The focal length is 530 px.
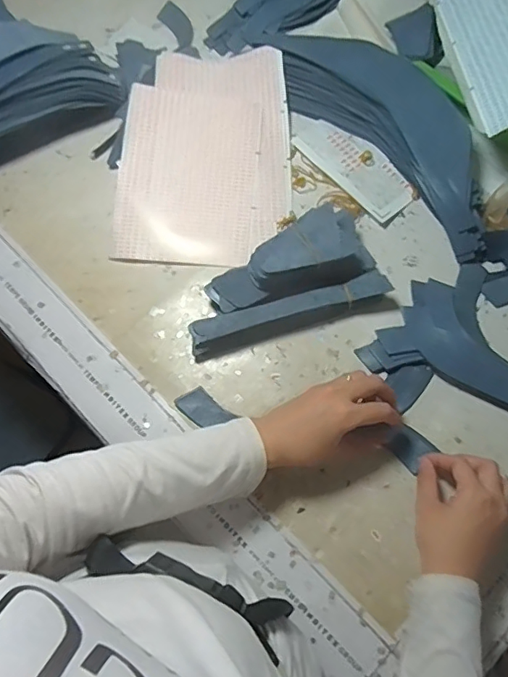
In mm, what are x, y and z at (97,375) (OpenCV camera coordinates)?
(-157, 37, 535)

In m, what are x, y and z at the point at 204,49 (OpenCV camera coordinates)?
(-0.060, -0.354, 0.651)

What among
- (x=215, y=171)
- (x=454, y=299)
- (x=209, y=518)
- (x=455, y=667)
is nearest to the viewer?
(x=455, y=667)

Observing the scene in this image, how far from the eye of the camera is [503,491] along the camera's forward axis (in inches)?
17.32

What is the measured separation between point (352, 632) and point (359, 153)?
490 millimetres

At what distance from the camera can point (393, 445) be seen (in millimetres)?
497

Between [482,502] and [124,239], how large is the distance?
43.2 centimetres

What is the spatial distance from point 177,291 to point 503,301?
0.343 metres

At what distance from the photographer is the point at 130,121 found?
1.920 ft

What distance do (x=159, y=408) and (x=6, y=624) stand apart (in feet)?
1.047

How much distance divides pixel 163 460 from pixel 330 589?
0.634ft

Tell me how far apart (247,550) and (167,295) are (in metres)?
0.267

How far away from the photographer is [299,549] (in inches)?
18.71

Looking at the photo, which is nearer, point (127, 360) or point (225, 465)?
point (225, 465)

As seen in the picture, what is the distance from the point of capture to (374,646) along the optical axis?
446 millimetres

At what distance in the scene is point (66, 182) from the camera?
609 millimetres

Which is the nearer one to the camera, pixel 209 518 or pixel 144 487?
pixel 144 487

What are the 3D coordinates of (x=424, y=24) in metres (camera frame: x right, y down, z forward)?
(0.196, -0.361, 0.603)

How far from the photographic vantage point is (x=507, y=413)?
50.3 centimetres

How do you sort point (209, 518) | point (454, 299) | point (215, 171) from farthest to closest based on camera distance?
1. point (215, 171)
2. point (454, 299)
3. point (209, 518)

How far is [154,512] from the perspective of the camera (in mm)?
416

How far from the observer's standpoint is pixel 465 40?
55.7 cm
